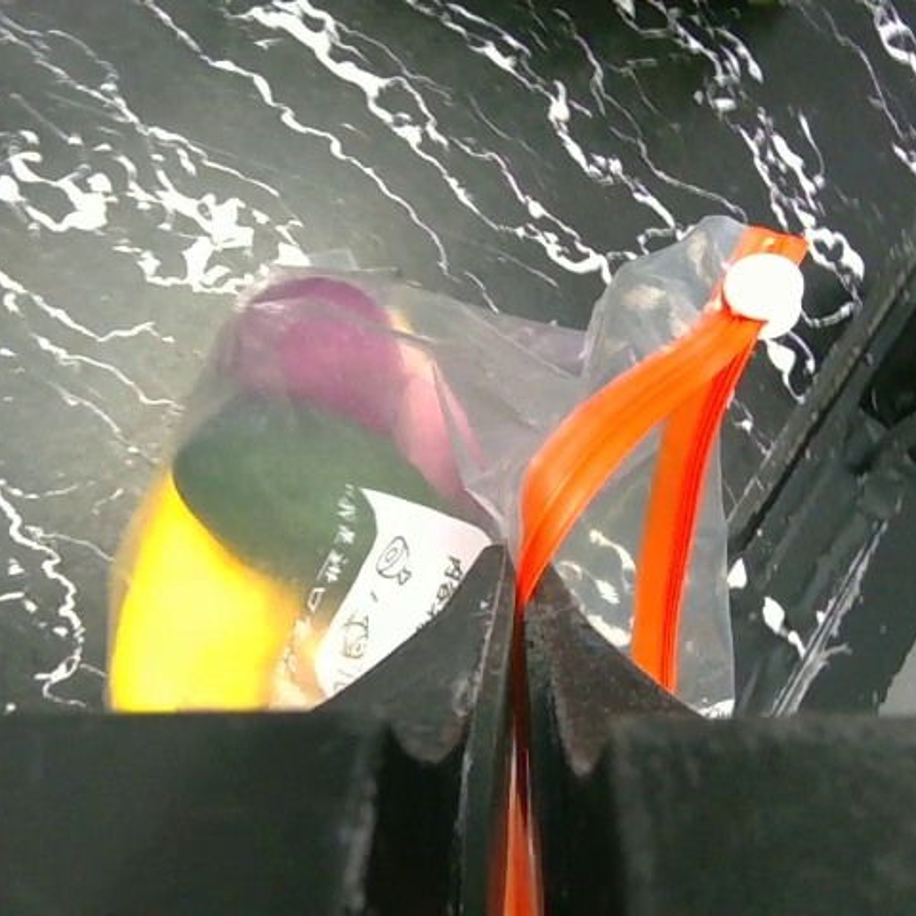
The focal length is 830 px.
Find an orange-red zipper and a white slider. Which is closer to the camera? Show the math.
Orange-red zipper: at (632, 411), depth ≈ 13.8 cm
White slider: at (762, 287), depth ≈ 16.3 cm
Comparison: 13.8 < 16.3
Answer: orange-red zipper
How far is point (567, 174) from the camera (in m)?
0.413
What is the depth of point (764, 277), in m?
0.163
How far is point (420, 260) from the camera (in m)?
0.380
